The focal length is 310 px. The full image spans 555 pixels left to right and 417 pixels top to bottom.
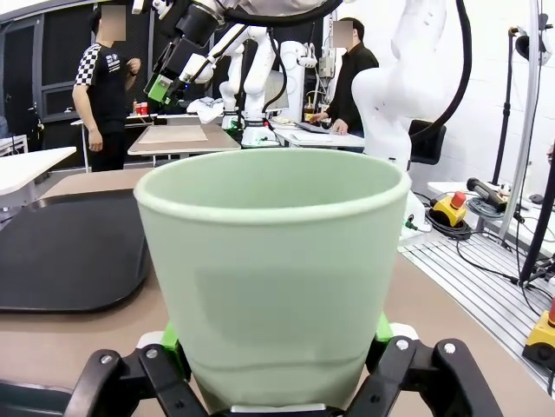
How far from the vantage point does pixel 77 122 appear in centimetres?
331.5

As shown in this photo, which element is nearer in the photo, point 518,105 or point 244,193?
point 244,193

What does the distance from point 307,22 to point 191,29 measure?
182 millimetres

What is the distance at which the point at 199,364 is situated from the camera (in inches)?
3.57

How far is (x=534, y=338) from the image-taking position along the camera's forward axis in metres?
0.343

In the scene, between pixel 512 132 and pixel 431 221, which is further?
pixel 512 132

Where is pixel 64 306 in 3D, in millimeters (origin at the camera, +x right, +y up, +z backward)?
(-200, -87, -240)

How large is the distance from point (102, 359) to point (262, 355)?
56 millimetres

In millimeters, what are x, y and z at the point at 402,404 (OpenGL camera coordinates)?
(87, -131, -178)

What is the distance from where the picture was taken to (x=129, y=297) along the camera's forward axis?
0.266 meters

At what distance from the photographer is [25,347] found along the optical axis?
0.614 ft

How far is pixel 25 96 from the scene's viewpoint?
3.353 metres

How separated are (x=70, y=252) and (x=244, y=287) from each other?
36.5 cm

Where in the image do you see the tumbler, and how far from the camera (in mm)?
[273, 277], 68 mm

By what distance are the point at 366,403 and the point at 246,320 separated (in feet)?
0.133

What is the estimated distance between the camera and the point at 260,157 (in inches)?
5.21

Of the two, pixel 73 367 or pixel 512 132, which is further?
pixel 512 132

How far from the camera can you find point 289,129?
2205mm
